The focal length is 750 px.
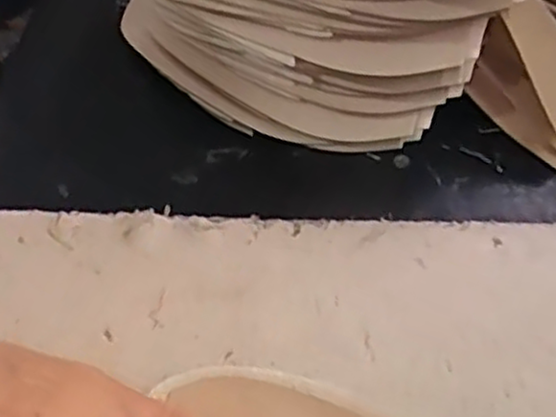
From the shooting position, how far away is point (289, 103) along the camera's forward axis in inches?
14.17

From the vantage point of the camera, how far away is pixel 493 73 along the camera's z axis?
356 millimetres

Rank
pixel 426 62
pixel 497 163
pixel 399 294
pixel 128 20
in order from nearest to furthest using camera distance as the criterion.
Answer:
pixel 399 294 < pixel 426 62 < pixel 497 163 < pixel 128 20

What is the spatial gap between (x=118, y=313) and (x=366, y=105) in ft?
0.484

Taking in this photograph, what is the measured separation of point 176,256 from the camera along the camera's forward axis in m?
0.303

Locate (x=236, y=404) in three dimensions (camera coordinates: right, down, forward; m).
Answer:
(-0.014, 0.066, 0.259)

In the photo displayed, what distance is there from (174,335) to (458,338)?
0.106m

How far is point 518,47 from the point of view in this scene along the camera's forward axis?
1.100 ft

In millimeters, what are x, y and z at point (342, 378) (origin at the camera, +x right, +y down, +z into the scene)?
(23, 60, 267)

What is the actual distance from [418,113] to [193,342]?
0.504 feet

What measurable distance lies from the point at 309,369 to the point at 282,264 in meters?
0.048

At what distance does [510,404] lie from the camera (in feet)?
0.860

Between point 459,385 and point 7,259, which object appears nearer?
point 459,385

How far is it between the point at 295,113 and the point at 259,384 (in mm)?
146

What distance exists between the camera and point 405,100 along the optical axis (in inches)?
13.55

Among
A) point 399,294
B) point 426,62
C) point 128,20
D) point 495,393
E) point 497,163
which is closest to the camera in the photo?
point 495,393

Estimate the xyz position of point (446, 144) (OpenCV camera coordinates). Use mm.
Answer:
(85, -32, 369)

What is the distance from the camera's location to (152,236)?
30.8 cm

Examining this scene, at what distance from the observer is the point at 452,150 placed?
36.9cm

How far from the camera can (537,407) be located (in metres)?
0.261

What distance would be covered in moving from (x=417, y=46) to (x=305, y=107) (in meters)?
0.064

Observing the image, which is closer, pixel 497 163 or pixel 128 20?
pixel 497 163
